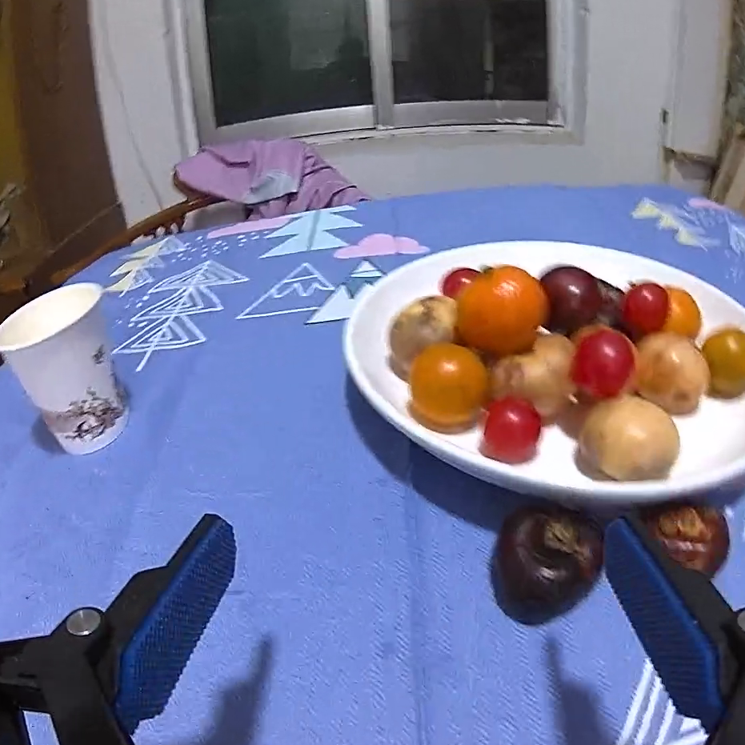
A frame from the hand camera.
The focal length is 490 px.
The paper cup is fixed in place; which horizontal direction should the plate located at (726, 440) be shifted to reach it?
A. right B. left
B. left
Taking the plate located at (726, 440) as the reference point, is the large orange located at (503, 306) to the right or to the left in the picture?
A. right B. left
B. left
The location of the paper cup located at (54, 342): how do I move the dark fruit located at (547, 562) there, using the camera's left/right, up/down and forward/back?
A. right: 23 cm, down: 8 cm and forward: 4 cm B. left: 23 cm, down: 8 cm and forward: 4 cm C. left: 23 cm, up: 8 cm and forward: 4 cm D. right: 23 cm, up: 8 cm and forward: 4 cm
C. left: 23 cm, up: 8 cm and forward: 4 cm
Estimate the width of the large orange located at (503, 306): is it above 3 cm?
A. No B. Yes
B. Yes
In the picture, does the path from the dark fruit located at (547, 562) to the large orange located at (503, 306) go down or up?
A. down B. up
B. up
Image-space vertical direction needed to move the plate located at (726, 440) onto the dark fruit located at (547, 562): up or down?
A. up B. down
B. down
